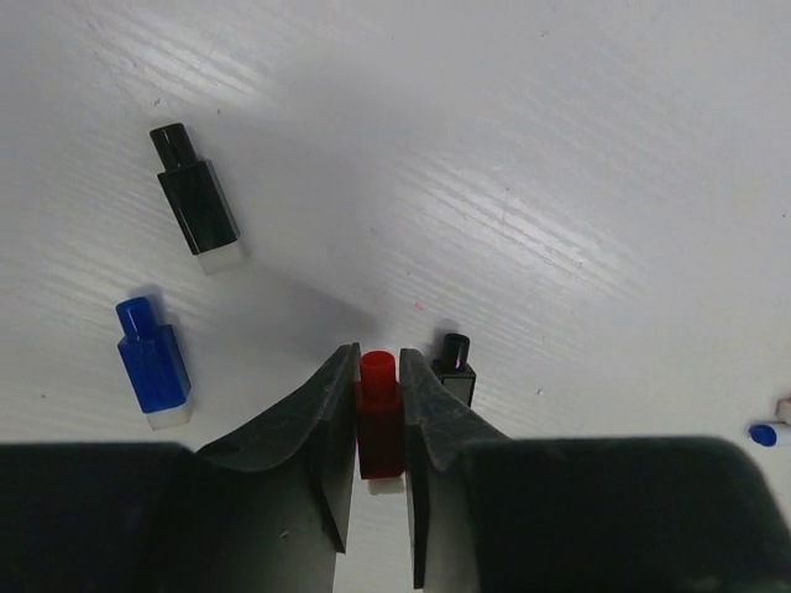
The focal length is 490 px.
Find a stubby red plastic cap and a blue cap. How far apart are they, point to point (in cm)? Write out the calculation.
Stubby red plastic cap: pixel (380, 404), depth ≈ 11.6 cm
Blue cap: pixel (152, 358), depth ≈ 13.9 cm
Difference in the image plane ≈ 6.7 cm
Depth difference = 13.9 - 11.6 = 2.3 cm
Straight-line distance = √(difference in the image plane² + depth difference²) = √(6.7² + 2.3²) = 7.1 cm
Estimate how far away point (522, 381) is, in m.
0.18
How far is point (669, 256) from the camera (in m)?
0.18
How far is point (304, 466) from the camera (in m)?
0.07
